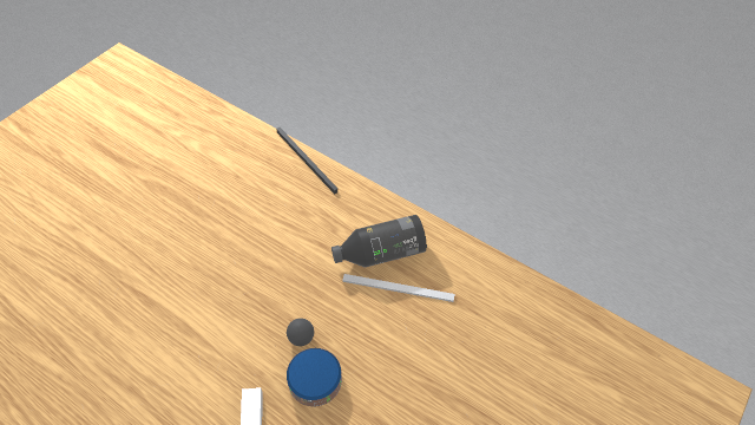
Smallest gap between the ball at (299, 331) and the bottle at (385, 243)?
0.116 m

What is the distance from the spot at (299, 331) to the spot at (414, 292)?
0.215 m

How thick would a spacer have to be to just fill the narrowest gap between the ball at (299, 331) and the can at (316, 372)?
0.014 m

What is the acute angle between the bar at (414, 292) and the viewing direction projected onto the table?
79°

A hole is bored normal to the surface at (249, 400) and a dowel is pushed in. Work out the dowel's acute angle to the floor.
90°

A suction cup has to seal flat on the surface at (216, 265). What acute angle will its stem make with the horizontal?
90°

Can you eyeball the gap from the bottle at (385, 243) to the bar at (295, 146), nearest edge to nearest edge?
0.125 m

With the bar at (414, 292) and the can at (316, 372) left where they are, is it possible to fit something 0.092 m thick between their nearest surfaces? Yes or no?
yes

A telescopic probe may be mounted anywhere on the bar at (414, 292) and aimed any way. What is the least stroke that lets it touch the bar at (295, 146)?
0.185 m

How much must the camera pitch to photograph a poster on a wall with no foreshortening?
53°

